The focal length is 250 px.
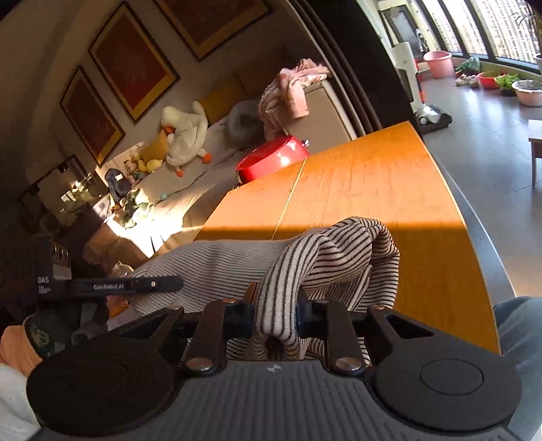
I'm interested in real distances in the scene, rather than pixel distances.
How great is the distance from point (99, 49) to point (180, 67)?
1048 mm

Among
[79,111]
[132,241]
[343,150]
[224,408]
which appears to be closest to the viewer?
[224,408]

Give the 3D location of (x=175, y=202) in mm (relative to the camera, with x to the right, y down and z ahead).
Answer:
(-661, -187, 1596)

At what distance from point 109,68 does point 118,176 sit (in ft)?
3.81

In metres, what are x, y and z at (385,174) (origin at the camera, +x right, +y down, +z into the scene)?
(0.171, -0.087, 0.356)

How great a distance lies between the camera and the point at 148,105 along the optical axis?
6.044 feet

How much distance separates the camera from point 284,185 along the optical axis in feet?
1.77

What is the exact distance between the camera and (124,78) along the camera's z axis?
5.567 ft

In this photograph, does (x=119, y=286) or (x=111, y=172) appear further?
(x=111, y=172)

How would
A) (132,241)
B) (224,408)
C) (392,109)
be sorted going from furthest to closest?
(132,241) → (392,109) → (224,408)

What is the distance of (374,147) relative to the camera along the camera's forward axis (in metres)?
0.45

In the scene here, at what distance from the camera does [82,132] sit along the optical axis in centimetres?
214.8

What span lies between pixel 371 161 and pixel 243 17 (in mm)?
1657

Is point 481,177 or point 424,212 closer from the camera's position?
point 424,212

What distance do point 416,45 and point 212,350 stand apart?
164.04 inches

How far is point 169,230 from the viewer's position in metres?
1.48

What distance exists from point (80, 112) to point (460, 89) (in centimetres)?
408.7

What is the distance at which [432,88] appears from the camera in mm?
2109

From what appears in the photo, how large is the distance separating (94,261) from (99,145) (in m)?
1.28

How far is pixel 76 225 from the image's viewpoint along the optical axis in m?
2.11

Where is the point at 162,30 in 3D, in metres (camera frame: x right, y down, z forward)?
(-0.892, -1.589, 1.391)

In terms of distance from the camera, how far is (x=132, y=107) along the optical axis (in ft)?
6.18

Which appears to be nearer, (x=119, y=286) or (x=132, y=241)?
(x=119, y=286)
